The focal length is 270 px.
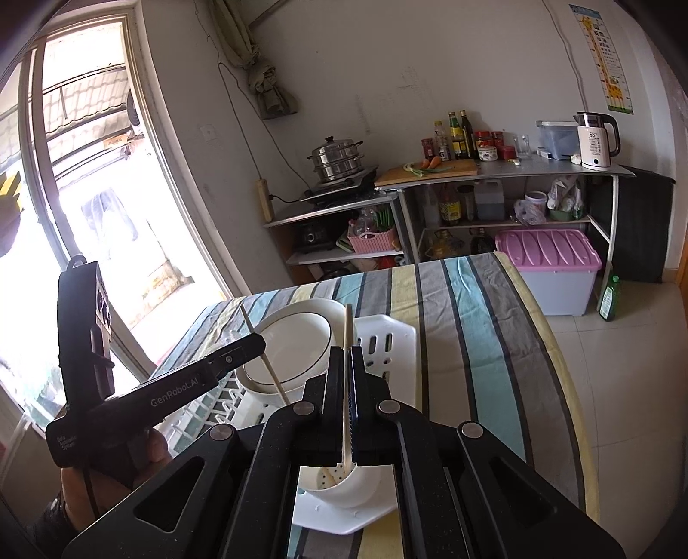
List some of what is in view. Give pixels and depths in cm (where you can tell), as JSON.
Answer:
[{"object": "pink-lidded box", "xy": [550, 266], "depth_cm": 86.1}, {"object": "cup", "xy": [340, 481]}]

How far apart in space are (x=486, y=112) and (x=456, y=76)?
242 mm

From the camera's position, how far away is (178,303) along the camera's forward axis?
2.901 meters

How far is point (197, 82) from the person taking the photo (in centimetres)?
87.1

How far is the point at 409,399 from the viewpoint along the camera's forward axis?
0.832 feet

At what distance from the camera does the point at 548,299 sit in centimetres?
95.2

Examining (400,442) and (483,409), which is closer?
(400,442)

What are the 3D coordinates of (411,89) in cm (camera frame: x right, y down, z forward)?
(36.5, -104.6, 106.8)

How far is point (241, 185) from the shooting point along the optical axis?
1.210 m

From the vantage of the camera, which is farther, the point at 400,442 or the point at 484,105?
the point at 484,105

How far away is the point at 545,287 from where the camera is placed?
0.923 m

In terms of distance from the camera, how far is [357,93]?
1184 millimetres

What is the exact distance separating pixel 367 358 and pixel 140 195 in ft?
10.072

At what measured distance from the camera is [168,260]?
3.272m

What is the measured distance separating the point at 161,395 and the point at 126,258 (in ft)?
9.388

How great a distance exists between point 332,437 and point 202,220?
4.244 feet

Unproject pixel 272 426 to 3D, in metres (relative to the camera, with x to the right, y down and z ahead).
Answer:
(-0.021, 0.041, 0.070)

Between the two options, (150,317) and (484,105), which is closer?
(484,105)
